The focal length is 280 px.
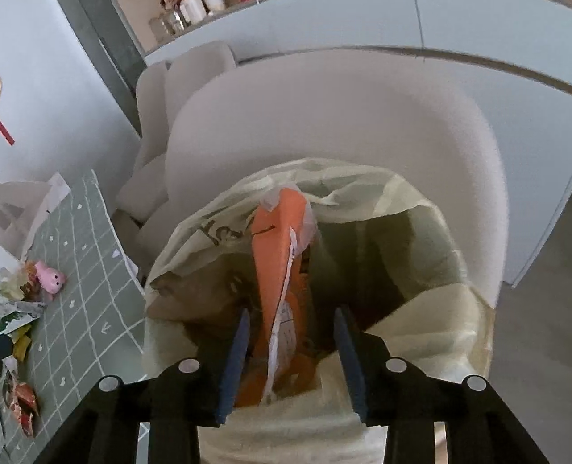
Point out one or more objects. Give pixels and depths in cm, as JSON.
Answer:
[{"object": "orange wrapper", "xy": [277, 249], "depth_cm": 13.2}, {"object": "beige chair", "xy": [335, 123], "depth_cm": 21.2}, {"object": "pale plastic trash bag", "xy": [433, 315], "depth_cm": 13.1}]

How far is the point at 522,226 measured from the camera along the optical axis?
59.4 cm

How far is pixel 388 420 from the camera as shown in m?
0.059

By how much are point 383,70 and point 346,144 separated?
0.069m

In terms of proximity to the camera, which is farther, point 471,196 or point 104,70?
point 104,70

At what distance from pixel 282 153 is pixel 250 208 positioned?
0.200 ft

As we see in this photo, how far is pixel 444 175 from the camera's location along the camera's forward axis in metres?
0.170

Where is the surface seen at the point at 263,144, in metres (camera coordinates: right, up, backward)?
(-0.022, 0.083, -0.253)

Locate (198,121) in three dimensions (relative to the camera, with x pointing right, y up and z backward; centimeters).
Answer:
(-9.4, 12.0, -27.0)

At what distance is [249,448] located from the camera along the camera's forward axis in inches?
3.88

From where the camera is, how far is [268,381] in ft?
0.374

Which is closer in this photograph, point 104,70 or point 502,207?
point 502,207

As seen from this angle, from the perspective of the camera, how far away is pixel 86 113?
1530 millimetres

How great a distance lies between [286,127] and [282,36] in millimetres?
604

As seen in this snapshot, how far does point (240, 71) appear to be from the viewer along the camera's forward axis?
0.242m

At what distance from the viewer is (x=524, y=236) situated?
60.8 cm

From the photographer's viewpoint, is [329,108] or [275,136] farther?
[275,136]

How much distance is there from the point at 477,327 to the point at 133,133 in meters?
2.386
